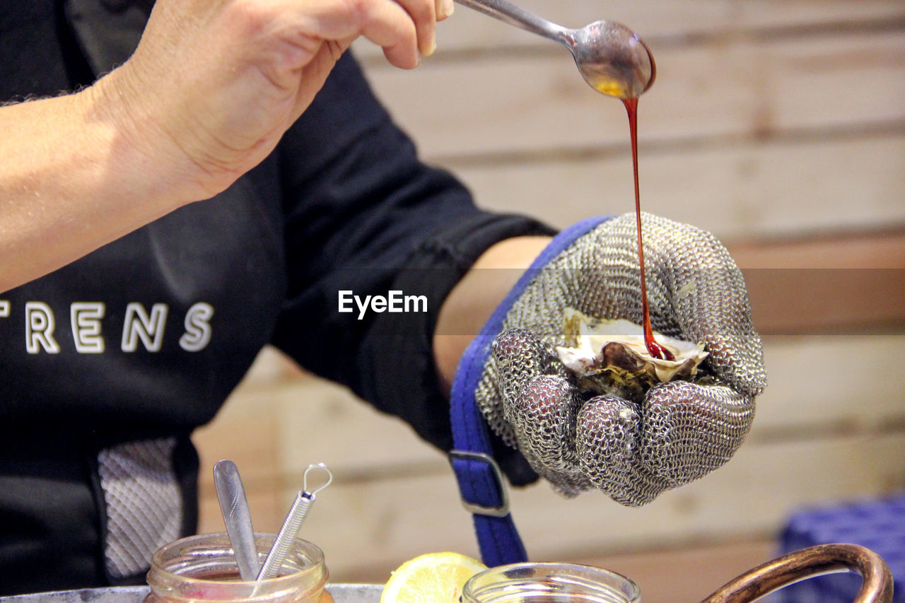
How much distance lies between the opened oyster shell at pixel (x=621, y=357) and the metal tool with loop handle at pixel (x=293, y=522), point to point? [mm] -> The segment joining the opened oyster shell at pixel (x=621, y=357) and the metal tool with loop handle at pixel (x=293, y=522) has a length of 181mm.
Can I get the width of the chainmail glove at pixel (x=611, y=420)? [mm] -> Side to side, the width of the chainmail glove at pixel (x=611, y=420) is about 133mm.
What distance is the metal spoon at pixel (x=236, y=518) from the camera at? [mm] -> From the look of it, the metal spoon at pixel (x=236, y=518) is 573mm from the camera.
